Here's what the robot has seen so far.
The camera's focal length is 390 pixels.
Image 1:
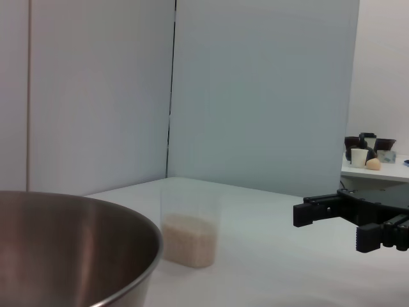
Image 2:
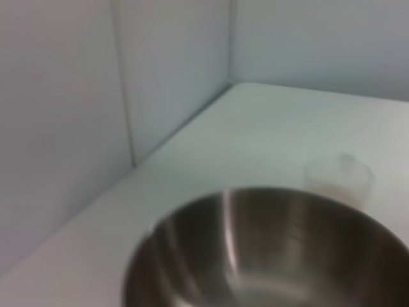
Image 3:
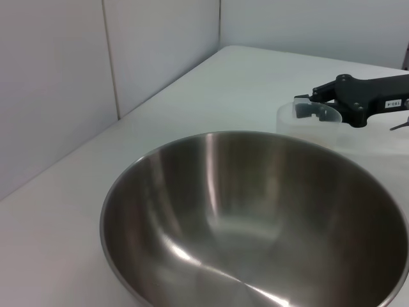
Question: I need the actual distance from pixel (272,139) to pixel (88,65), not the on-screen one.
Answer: Estimated: 0.264 m.

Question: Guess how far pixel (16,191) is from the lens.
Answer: Maybe 0.447 m.

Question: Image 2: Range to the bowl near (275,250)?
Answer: The depth is 0.384 m.

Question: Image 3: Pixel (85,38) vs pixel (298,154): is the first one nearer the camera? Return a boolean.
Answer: false

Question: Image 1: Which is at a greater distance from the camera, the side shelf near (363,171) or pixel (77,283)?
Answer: The side shelf near (363,171) is deeper.

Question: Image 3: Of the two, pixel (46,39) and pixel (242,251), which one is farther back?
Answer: It's pixel (46,39).

